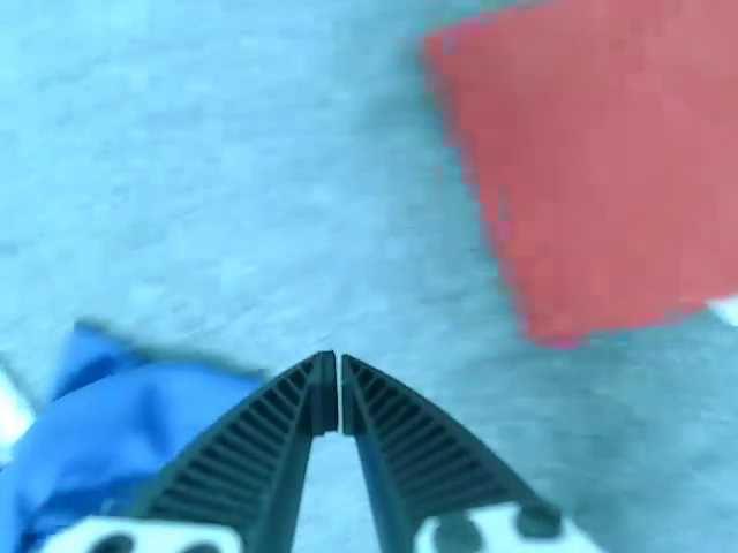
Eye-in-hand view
depth from camera for the red shirt at [601, 163]
(Unit: cm) Return JSON. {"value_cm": 24.2}
How much distance lies between pixel [302, 92] and the red shirt at [601, 163], point to point in cm? Return JSON. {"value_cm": 14.5}
From this vantage point, how far off is pixel [725, 206] in cm? Return JSON. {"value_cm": 23.7}
Let me know the depth of the blue shirt at [110, 426]. (Unit: cm) Return JSON. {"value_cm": 23.9}
